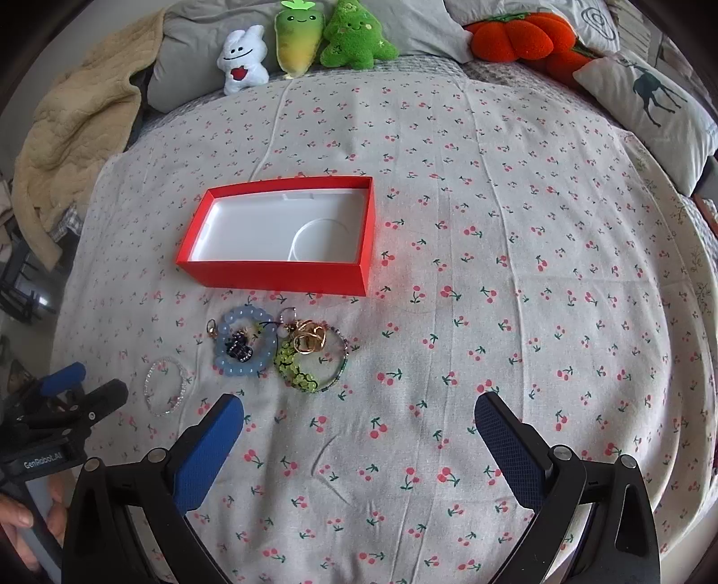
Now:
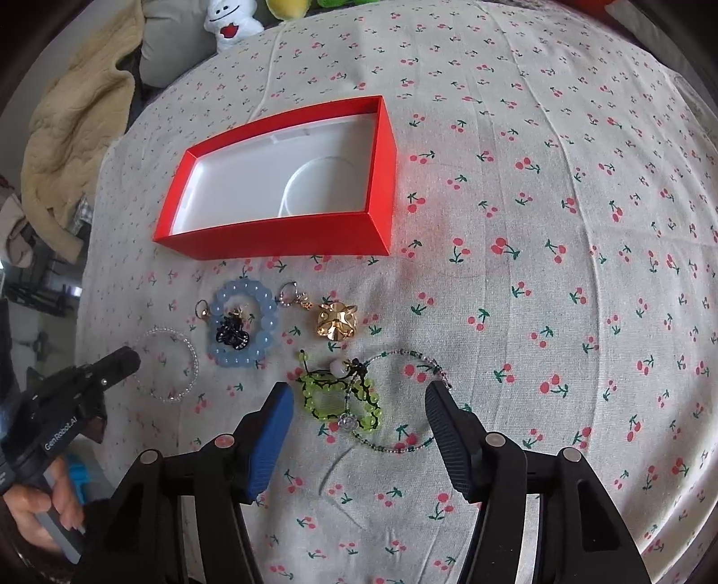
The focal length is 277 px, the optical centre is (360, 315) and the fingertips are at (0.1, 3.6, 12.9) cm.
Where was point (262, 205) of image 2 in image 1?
[273, 249]
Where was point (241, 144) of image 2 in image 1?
[257, 196]
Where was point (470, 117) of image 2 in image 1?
[433, 192]
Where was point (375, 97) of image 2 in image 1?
[367, 177]
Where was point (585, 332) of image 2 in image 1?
[511, 350]
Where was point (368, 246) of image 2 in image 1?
[352, 289]
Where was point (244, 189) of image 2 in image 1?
[258, 234]
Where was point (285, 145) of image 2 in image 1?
[293, 203]
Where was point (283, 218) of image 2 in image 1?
[293, 262]
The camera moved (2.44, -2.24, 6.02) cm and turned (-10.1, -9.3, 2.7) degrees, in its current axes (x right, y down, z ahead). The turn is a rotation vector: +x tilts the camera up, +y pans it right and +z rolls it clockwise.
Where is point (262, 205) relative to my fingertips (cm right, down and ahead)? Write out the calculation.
Same point in image 1: (273, 249)
Lens distortion: too large to triangulate
Estimated depth ≈ 16.8 cm
Right of the camera ≈ -6.6 cm
Down from the camera ≈ -7.4 cm
From the fingertips = (right, down, depth) − fingertips = (-6.6, -7.4, 16.8) − (0.1, 3.6, 12.9) = (-6.7, -11.0, 3.9) cm
If I closed now, would that point be between the fingertips? no
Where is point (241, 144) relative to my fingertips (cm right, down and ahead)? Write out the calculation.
Same point in image 1: (257, 196)
Lens distortion: too large to triangulate
Estimated depth ≈ 17.5 cm
Right of the camera ≈ -9.5 cm
Down from the camera ≈ -13.6 cm
From the fingertips = (right, down, depth) − fingertips = (-9.5, -13.6, 17.5) − (0.1, 3.6, 12.9) = (-9.6, -17.2, 4.6) cm
If I closed now, would that point be between the fingertips? no
